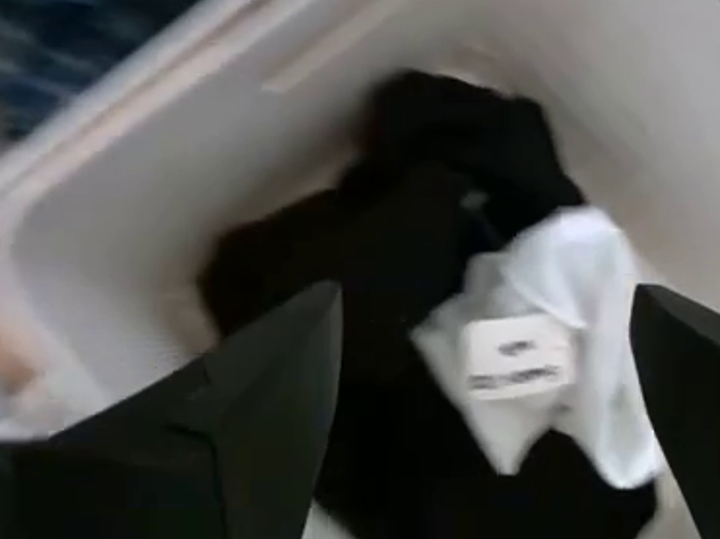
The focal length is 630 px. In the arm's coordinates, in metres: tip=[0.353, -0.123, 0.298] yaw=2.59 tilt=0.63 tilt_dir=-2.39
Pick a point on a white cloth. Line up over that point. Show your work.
White cloth: pixel (563, 274)
Spot straight below the gripper: (383, 344)
Gap right in the image ≈ 0.077 m
Gap up in the image ≈ 0.031 m
Image right, in the arm's axes = (cos(yaw), sin(yaw)) = (cos(2.59), sin(2.59)) = (-0.852, 0.524)
Image up, in the arm's axes = (-sin(yaw), cos(yaw)) = (-0.524, -0.852)
Move = gap right * image right + gap up * image up = 0.077 * (-0.852, 0.524) + 0.031 * (-0.524, -0.852) = (-0.082, 0.014) m
Target = tip + move = (0.353, -0.123) + (-0.082, 0.014) = (0.271, -0.109) m
Distance to move = sqrt((-0.082)^2 + 0.014^2) = 0.083 m
Lined up to begin with (within 0.02 m)? 0.083 >= 0.02, so no
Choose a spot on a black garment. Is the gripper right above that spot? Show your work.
Black garment: pixel (457, 179)
Spot straight below the gripper: (383, 344)
Gap right in the image ≈ 0.034 m
Gap up in the image ≈ 0.080 m
Image right, in the arm's axes = (cos(yaw), sin(yaw)) = (cos(2.59), sin(2.59)) = (-0.852, 0.524)
Image up, in the arm's axes = (-sin(yaw), cos(yaw)) = (-0.524, -0.852)
Move = gap right * image right + gap up * image up = 0.034 * (-0.852, 0.524) + 0.080 * (-0.524, -0.852) = (-0.071, -0.050) m
Target = tip + move = (0.353, -0.123) + (-0.071, -0.050) = (0.282, -0.173) m
Distance to move = sqrt((-0.071)^2 + (-0.050)^2) = 0.087 m
Lined up (within 0.02 m)? 0.087 >= 0.02, so no
